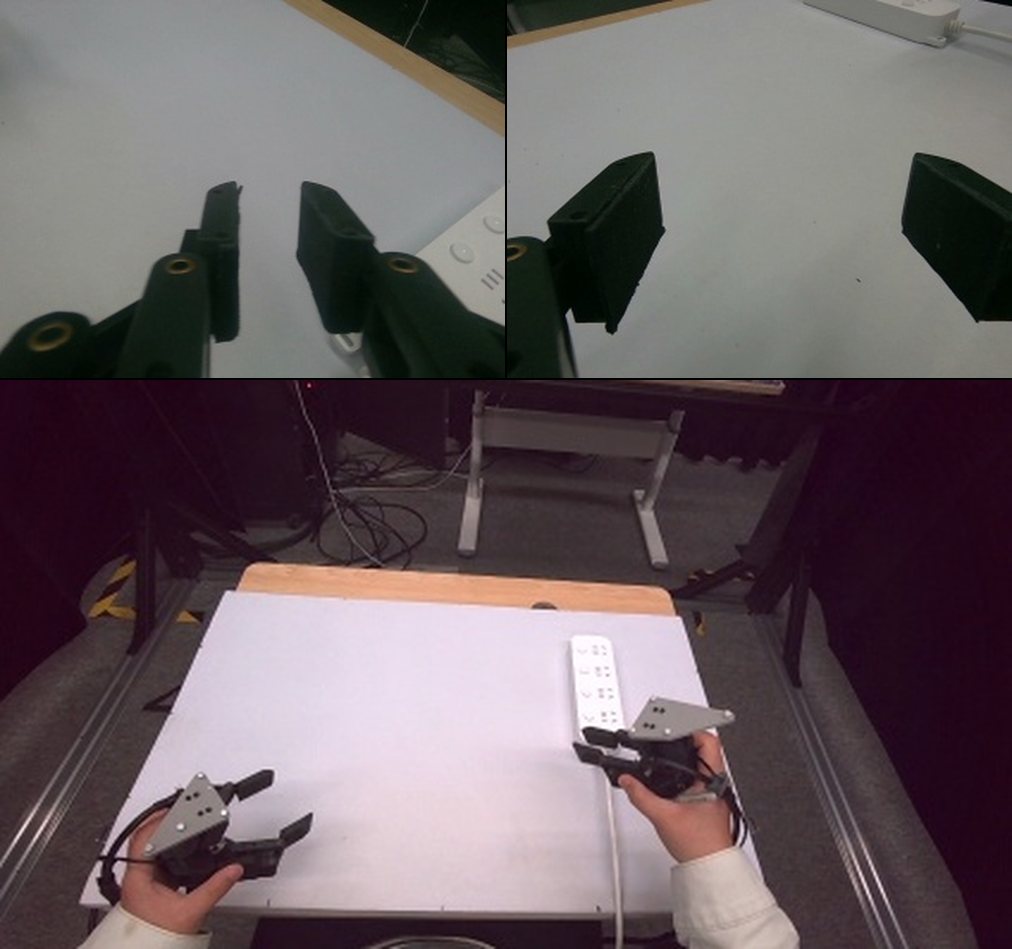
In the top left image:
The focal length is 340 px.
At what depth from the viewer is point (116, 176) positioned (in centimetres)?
27.7

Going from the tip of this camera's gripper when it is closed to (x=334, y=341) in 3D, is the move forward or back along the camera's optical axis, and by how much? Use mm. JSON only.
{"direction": "forward", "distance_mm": 102}

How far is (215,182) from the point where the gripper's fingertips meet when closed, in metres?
0.177

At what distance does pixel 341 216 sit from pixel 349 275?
0.014 metres

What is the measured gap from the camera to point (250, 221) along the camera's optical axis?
0.264m

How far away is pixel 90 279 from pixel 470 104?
18.01 inches

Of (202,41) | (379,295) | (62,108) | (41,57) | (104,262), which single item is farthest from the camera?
(202,41)

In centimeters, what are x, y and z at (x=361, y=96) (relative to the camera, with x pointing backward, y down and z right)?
(-38.6, -10.2, 12.0)

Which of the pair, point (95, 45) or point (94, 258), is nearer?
point (94, 258)

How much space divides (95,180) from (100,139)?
0.050 metres

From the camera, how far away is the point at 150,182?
0.278 m

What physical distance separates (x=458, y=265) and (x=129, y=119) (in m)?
0.293

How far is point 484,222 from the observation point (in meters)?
0.253

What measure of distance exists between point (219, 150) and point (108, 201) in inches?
4.18

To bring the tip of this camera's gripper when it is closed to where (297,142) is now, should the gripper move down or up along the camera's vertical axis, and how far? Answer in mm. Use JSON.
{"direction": "up", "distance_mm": 50}

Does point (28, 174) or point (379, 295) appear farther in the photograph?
point (28, 174)

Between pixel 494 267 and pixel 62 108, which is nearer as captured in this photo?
pixel 494 267

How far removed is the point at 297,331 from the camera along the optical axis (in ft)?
0.708

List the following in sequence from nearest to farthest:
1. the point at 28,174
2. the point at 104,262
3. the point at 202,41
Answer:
the point at 104,262 → the point at 28,174 → the point at 202,41

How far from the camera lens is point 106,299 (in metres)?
0.213

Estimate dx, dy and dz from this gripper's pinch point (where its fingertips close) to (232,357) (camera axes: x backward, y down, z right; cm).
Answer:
(-8.9, 9.3, -1.4)

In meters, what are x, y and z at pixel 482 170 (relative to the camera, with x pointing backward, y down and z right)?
(-0.330, -0.017, 0.212)

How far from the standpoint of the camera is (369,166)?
1.041 ft

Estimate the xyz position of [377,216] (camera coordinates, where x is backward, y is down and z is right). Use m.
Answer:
(-0.281, 0.022, 0.100)

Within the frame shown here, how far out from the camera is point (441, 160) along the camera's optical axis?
33.4 centimetres

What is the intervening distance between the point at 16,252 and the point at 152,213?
0.313 feet

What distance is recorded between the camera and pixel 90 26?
42.9cm
